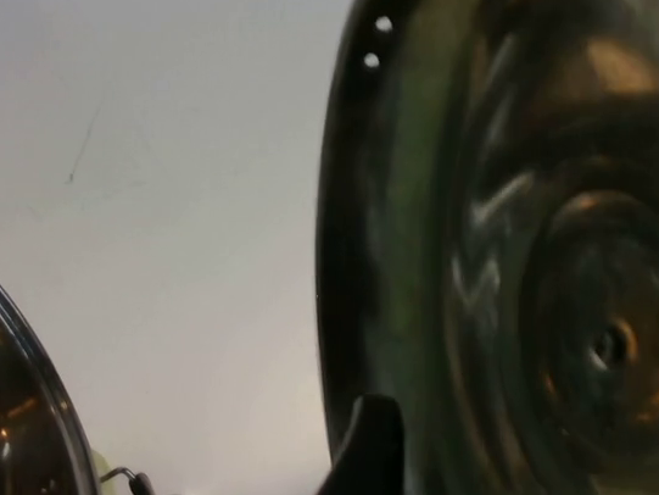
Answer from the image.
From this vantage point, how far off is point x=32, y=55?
56.8 cm

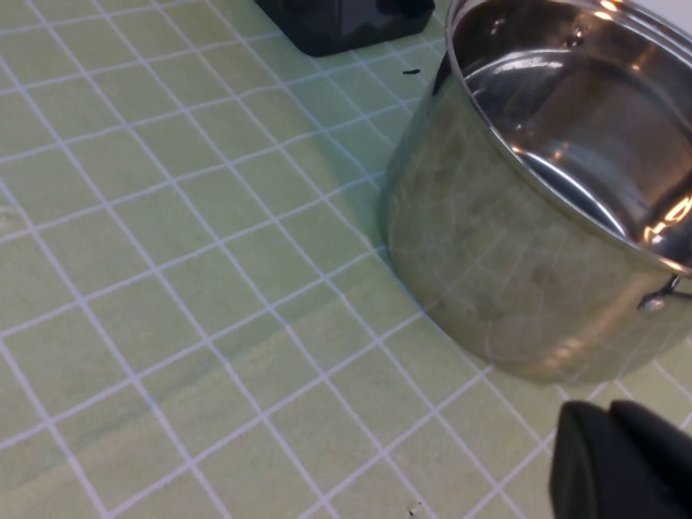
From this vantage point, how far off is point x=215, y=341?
33.7 cm

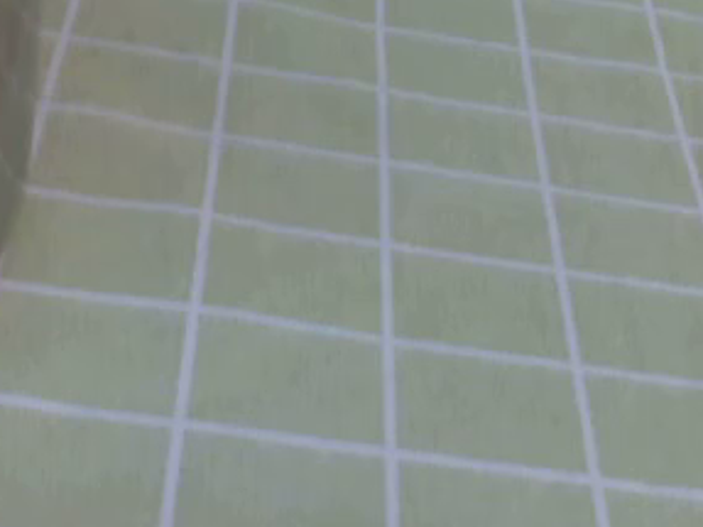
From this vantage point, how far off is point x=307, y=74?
47.2 cm

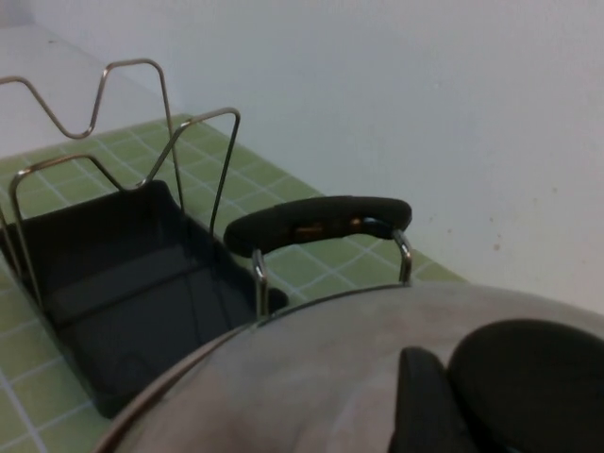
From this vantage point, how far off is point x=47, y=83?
81.7 cm

